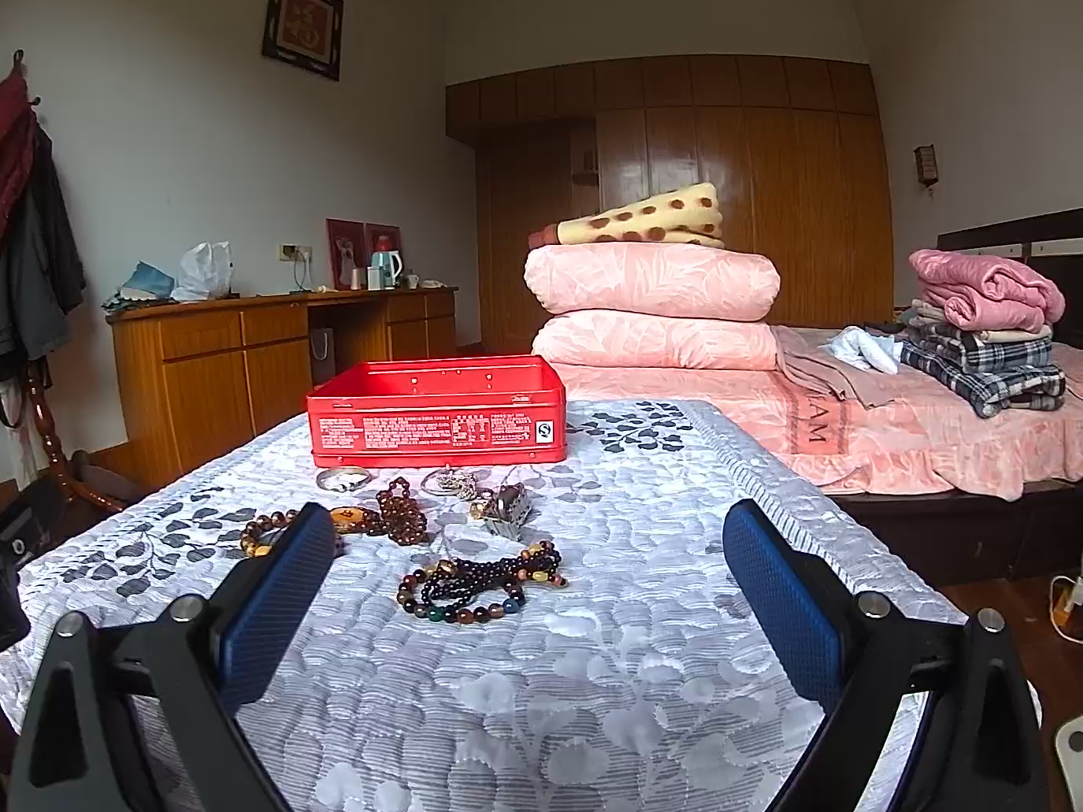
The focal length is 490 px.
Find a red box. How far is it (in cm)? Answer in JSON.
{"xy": [478, 411], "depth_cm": 42.8}
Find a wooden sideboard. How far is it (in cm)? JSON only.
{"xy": [211, 375], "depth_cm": 151.2}
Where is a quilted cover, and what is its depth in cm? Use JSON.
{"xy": [631, 713], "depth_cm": 14.7}
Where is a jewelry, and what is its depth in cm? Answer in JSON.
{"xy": [456, 581], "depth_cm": 24.2}
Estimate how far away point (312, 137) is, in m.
2.480
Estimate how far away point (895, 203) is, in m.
2.712
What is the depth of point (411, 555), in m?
0.280
